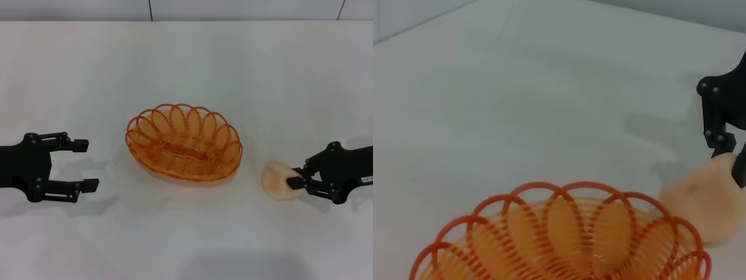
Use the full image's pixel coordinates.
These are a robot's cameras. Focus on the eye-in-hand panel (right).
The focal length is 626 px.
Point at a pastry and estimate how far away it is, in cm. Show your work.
Location: (705, 201)
Endpoints: (692, 171), (732, 235)
Size in pixels = sqrt((732 - 692)^2 + (235 - 171)^2) = 75 px
Real size: about 5.1 cm
Distance = focal length * real size / size in pixels = 626 * 5.1 / 75 = 42.6 cm
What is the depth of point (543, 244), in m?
0.391
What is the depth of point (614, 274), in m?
0.388
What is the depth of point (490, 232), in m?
0.377
